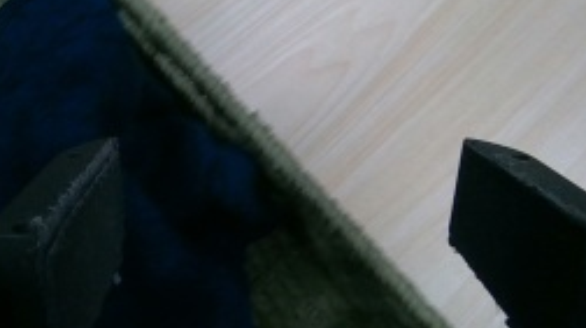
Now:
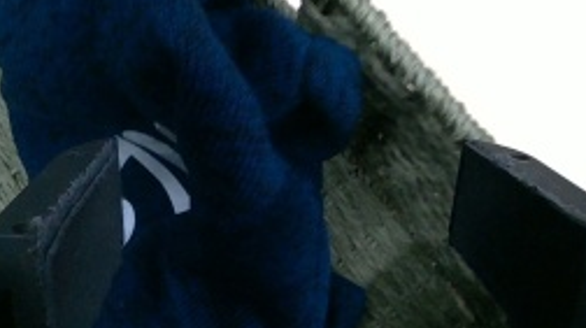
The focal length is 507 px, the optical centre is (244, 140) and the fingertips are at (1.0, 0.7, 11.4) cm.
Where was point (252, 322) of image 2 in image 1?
out of view
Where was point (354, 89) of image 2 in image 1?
[254, 188]
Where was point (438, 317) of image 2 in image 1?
out of view
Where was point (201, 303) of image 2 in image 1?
out of view
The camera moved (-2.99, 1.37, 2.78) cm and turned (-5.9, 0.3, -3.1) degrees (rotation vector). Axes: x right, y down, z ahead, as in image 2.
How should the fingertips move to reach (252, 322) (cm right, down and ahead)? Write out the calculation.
Same point in image 1: out of view, so can't triangulate
Depth ~ 15.9 cm
Right of the camera = (x - centre x) * depth / focal length = (252 - 244) * 15.9 / 507 = 0.3 cm
Down from the camera = (y - centre y) * depth / focal length = (322 - 140) * 15.9 / 507 = 5.7 cm
Offset = (right, down, depth) - fingertips = (0.3, 5.7, 15.9) - (1.0, 0.7, 11.4) = (-0.7, 5.0, 4.5) cm
Would the fingertips close on that exact spot? no
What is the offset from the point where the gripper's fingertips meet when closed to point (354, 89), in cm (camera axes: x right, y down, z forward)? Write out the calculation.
Same point in image 1: (254, 188)
Lens distortion: small
Corrected for the turn = (254, 188) rotated by (5.9, -0.3, 3.1) degrees = (250, 136)
Shift in x = 250 - 354 = -104 px
Pixels from centre = 250 - 244 = 6 px
Depth = (focal length * move right - pixels from centre * move ahead) / shift = (507 * (-2.99) - 6 * 2.78) / (-104) = (-1515.93 - 16.68) / (-104) = -1532.61 / (-104) = 14.7 cm
Right of the camera = (x - centre x) * depth / focal length = (354 - 244) * 14.7 / 507 = 3.2 cm
Down from the camera = (y - centre y) * depth / focal length = (89 - 140) * 14.7 / 507 = -1.5 cm
Offset = (right, down, depth) - fingertips = (3.2, -1.5, 14.7) - (1.0, 0.7, 11.4) = (2.2, -2.2, 3.3) cm
Would the fingertips close on that exact spot? no
